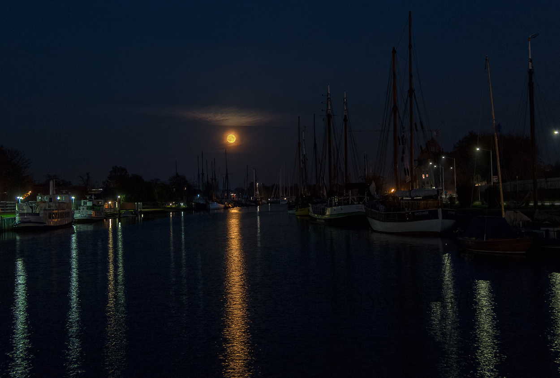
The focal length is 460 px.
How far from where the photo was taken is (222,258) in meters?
28.8

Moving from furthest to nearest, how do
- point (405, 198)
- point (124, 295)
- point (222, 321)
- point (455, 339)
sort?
point (405, 198) > point (124, 295) > point (222, 321) > point (455, 339)

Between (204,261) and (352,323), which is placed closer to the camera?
(352,323)

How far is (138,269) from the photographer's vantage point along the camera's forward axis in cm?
2470

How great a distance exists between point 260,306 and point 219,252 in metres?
17.2

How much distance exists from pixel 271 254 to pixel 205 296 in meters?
13.4

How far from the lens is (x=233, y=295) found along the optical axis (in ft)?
57.4

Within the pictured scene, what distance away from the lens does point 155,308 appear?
50.9 feet

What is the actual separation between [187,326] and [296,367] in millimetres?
4478

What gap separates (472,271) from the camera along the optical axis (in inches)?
850

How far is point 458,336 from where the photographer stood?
38.3 feet

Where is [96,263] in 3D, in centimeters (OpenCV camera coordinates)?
(-1087, 442, 2753)

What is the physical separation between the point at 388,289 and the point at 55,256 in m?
23.5

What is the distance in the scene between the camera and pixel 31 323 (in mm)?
13844

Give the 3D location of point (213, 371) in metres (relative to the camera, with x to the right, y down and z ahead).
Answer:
(-1.37, 3.79, 9.62)

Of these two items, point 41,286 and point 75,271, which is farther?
point 75,271

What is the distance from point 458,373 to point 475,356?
4.08 ft

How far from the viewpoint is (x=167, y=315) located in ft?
47.7

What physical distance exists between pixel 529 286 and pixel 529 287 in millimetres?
195

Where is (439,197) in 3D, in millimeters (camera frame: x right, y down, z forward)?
(13476, 718, 39094)

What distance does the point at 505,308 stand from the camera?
47.9 ft

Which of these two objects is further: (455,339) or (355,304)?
(355,304)

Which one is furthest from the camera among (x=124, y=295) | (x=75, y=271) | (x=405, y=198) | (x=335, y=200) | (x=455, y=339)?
(x=335, y=200)
